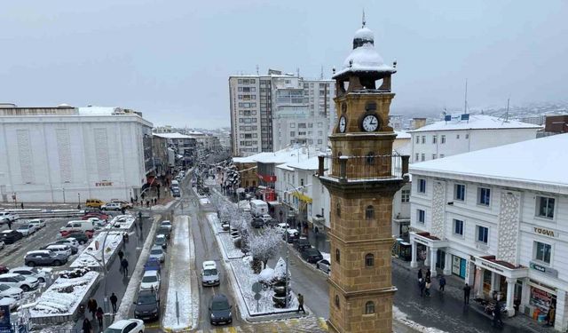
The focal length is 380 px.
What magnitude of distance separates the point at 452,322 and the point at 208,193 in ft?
197

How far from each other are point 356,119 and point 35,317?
22.2 meters

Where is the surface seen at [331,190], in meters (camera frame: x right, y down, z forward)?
(1.90, 0.96, 15.11)

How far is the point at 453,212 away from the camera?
28.7 m

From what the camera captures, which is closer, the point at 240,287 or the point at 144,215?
the point at 240,287

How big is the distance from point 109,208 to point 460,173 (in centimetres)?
5247

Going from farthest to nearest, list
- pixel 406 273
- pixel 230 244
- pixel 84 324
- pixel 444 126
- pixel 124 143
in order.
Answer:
pixel 124 143 > pixel 444 126 > pixel 230 244 > pixel 406 273 > pixel 84 324

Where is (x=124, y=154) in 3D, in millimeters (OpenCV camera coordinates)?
(-28070, -2033, 66500)

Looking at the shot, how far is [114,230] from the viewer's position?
44594mm

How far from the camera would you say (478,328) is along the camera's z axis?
21.6 m

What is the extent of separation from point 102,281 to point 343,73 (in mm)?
26332

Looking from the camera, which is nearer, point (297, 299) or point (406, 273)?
point (297, 299)

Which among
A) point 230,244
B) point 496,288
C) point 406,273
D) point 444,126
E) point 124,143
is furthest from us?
point 124,143

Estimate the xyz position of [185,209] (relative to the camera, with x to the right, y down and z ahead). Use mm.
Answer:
(-15883, 6900, 61125)

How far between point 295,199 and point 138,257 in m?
26.8

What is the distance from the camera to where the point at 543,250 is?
22.0 m

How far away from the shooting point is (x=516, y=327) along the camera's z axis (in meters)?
21.7

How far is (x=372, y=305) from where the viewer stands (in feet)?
48.3

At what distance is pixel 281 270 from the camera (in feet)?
94.3

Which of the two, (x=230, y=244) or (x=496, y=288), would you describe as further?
(x=230, y=244)

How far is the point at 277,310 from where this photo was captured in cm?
2420

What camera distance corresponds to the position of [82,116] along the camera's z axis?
63938 mm

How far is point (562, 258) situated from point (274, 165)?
53.0 m
